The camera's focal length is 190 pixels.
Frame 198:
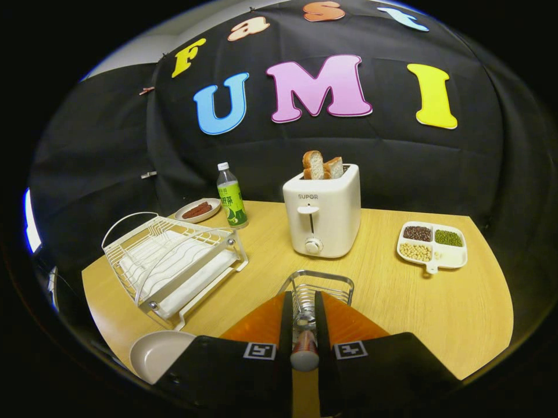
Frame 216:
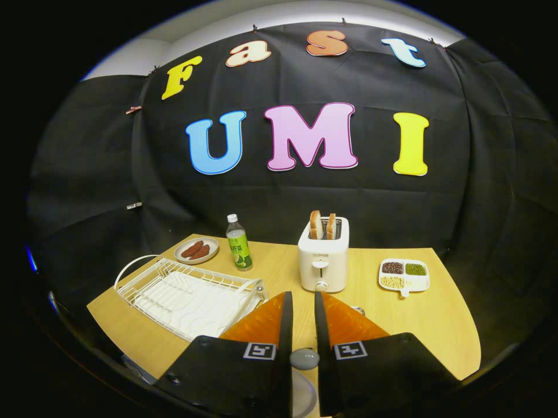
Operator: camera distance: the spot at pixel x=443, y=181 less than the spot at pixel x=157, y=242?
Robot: yes
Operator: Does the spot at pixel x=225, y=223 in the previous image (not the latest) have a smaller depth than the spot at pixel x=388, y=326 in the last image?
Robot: no
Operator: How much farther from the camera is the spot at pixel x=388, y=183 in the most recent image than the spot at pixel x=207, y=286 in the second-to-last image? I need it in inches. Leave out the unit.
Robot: 12.7
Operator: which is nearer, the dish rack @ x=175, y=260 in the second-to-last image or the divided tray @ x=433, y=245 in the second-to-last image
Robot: divided tray
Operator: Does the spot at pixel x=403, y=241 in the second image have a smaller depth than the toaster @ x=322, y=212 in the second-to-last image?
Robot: no
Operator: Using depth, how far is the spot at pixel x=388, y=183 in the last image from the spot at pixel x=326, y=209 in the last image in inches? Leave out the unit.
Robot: 10.8
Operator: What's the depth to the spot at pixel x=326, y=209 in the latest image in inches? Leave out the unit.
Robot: 28.6
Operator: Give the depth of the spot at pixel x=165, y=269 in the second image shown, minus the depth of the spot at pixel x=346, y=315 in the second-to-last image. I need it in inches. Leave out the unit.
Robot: 18.5
